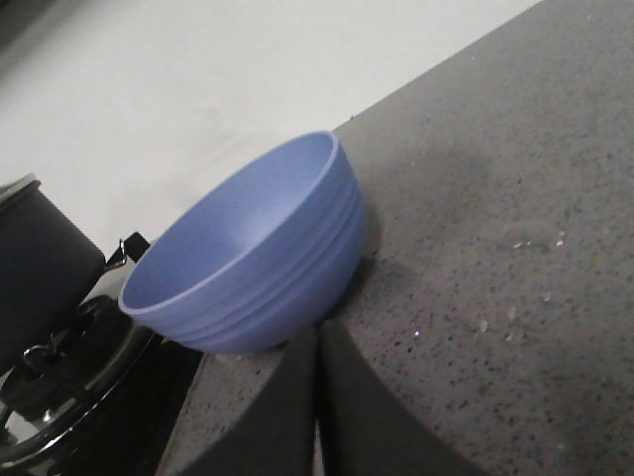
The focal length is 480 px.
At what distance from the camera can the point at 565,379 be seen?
157mm

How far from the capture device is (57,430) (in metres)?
0.332

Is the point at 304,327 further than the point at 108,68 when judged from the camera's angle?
No

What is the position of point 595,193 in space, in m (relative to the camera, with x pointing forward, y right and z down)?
(0.217, 0.122, -0.015)

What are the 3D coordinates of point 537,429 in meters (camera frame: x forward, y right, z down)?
(0.150, 0.066, 0.062)

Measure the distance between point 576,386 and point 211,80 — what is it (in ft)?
1.636

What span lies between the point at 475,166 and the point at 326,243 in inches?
5.07

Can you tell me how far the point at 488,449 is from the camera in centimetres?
15.4

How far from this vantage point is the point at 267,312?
0.721ft

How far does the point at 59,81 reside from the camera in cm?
57.0

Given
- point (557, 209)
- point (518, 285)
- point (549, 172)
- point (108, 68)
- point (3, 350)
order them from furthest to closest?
point (108, 68), point (3, 350), point (549, 172), point (557, 209), point (518, 285)

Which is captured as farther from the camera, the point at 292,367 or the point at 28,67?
the point at 28,67

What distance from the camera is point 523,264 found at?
209 mm

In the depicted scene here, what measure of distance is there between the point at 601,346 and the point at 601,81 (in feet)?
0.648

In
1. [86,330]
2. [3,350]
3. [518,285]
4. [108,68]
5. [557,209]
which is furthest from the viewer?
[108,68]

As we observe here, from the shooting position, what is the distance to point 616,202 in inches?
8.09

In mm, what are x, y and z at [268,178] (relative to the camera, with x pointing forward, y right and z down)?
(343, -37, -35)

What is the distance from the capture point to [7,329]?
315mm

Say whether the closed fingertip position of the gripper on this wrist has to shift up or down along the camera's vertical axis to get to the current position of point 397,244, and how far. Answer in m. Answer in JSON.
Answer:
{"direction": "up", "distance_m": 0.022}

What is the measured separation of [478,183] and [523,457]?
168mm

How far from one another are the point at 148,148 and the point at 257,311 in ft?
1.477

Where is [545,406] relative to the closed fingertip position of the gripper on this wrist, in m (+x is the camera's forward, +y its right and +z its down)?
(0.037, 0.070, 0.024)

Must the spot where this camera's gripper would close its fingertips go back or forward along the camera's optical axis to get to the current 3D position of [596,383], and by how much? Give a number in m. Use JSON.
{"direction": "forward", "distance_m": 0.033}

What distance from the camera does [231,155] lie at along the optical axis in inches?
23.54

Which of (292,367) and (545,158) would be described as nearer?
(292,367)

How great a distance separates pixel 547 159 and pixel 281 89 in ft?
1.163

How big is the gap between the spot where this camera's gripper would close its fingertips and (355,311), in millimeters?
138
